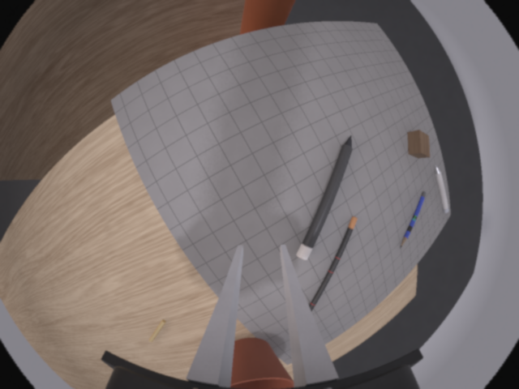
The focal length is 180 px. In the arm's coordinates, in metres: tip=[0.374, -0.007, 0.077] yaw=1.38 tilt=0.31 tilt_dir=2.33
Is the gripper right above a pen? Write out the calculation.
Pen: pixel (334, 262)
Where the gripper would land: (252, 232)
Offset right in the image ≈ 0.095 m
Offset up in the image ≈ -0.046 m
Image right, in the arm's axes = (cos(yaw), sin(yaw)) = (cos(1.38), sin(1.38)) = (0.190, 0.982)
Image up, in the arm's axes = (-sin(yaw), cos(yaw)) = (-0.982, 0.190)
Move = offset right × image right + offset up × image up = 0.095 × (0.190, 0.982) + (-0.046) × (-0.982, 0.190) = (0.063, 0.085) m
Target = tip + move = (0.374, -0.007) + (0.063, 0.085) = (0.437, 0.078) m
Distance to move = √(0.063² + 0.085²) = 0.106 m
Lined up (within 0.02 m)? 0.106 ≥ 0.02, so no
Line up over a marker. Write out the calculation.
Marker: pixel (326, 200)
Where the gripper would land: (252, 232)
Offset right in the image ≈ 0.075 m
Offset up in the image ≈ 0.030 m
Image right, in the arm's axes = (cos(yaw), sin(yaw)) = (cos(1.38), sin(1.38)) = (0.190, 0.982)
Image up, in the arm's axes = (-sin(yaw), cos(yaw)) = (-0.982, 0.190)
Move = offset right × image right + offset up × image up = 0.075 × (0.190, 0.982) + 0.030 × (-0.982, 0.190) = (-0.015, 0.079) m
Target = tip + move = (0.374, -0.007) + (-0.015, 0.079) = (0.359, 0.072) m
Distance to move = √((-0.015)² + 0.079²) = 0.080 m
Lined up already (within 0.02 m)? 0.080 ≥ 0.02, so no
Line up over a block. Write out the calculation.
Block: pixel (418, 144)
Where the gripper would land: (252, 232)
Offset right in the image ≈ 0.243 m
Offset up in the image ≈ 0.107 m
Image right, in the arm's axes = (cos(yaw), sin(yaw)) = (cos(1.38), sin(1.38)) = (0.190, 0.982)
Image up, in the arm's axes = (-sin(yaw), cos(yaw)) = (-0.982, 0.190)
Move = offset right × image right + offset up × image up = 0.243 × (0.190, 0.982) + 0.107 × (-0.982, 0.190) = (-0.059, 0.259) m
Target = tip + move = (0.374, -0.007) + (-0.059, 0.259) = (0.315, 0.252) m
Distance to move = √((-0.059)² + 0.259²) = 0.266 m
Lined up already (within 0.02 m)? 0.266 ≥ 0.02, so no
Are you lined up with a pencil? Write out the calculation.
Pencil: pixel (413, 218)
Where the gripper would land: (252, 232)
Offset right in the image ≈ 0.257 m
Offset up in the image ≈ -0.007 m, ignoring height (the point only appears above the landing spot because of the viewpoint)
Image right, in the arm's axes = (cos(yaw), sin(yaw)) = (cos(1.38), sin(1.38)) = (0.190, 0.982)
Image up, in the arm's axes = (-sin(yaw), cos(yaw)) = (-0.982, 0.190)
Move = offset right × image right + offset up × image up = 0.257 × (0.190, 0.982) + (-0.007) × (-0.982, 0.190) = (0.056, 0.251) m
Target = tip + move = (0.374, -0.007) + (0.056, 0.251) = (0.430, 0.244) m
Distance to move = √(0.056² + 0.251²) = 0.257 m
Lined up (within 0.02 m)? 0.257 ≥ 0.02, so no
